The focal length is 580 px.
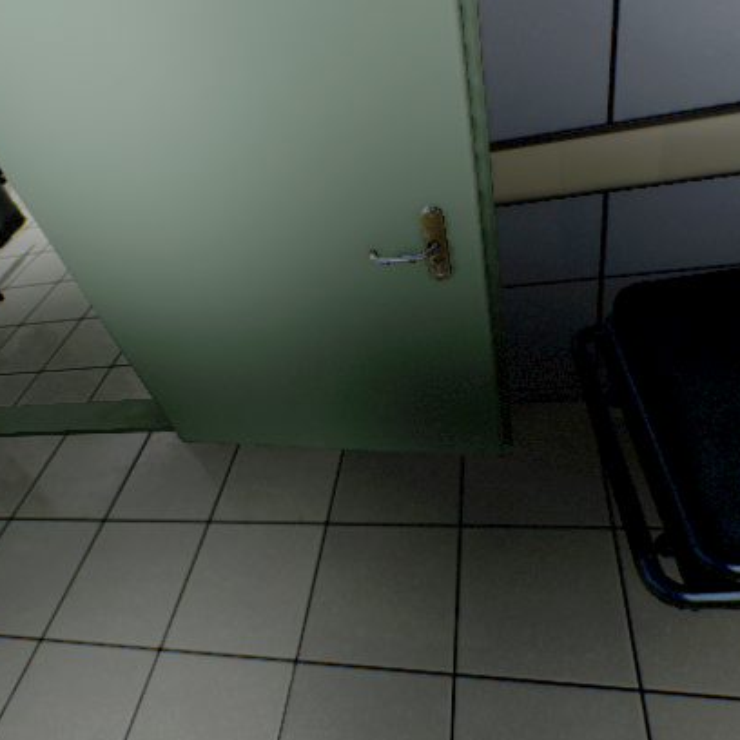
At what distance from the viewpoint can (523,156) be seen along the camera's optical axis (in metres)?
1.59

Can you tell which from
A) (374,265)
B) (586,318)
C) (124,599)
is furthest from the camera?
(124,599)

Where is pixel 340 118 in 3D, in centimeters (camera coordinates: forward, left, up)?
(143, 8, 62)

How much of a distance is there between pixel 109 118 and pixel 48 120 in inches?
8.0

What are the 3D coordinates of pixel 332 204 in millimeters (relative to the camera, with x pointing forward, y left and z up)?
(1603, 104, 457)

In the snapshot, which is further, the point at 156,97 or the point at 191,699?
the point at 191,699

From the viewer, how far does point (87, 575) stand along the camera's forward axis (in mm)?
2244

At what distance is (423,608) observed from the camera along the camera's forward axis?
187cm

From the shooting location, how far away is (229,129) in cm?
152

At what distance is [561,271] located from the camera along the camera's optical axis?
188cm

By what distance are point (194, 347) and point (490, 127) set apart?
1271 mm

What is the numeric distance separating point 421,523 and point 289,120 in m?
1.40

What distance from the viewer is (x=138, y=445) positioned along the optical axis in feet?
8.97

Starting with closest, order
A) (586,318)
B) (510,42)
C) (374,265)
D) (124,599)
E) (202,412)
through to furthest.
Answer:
(510,42), (374,265), (586,318), (124,599), (202,412)

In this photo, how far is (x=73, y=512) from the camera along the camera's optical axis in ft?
8.23

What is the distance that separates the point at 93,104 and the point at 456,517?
1.72 meters

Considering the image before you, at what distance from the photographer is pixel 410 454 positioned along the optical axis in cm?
234

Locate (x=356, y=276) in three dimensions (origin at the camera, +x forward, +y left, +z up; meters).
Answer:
(1.76, 0.04, 0.28)

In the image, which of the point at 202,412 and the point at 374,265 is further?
the point at 202,412

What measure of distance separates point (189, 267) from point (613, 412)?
1643 mm

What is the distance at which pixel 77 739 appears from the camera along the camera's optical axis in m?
1.79

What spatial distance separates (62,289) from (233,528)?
2.79 meters

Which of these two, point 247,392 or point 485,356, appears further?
point 247,392
